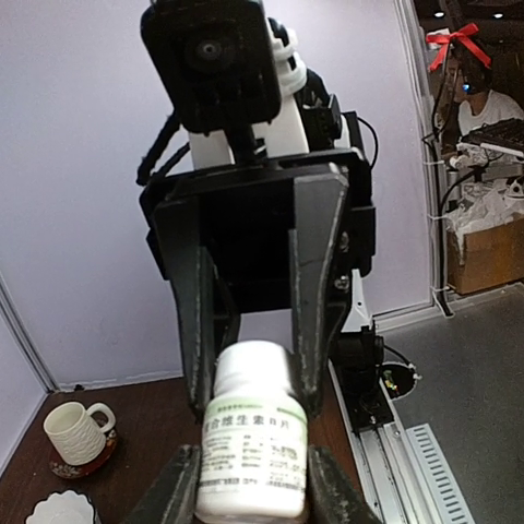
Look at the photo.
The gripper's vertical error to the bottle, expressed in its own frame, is 1.7 centimeters up.
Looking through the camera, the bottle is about 8.5 centimeters away.
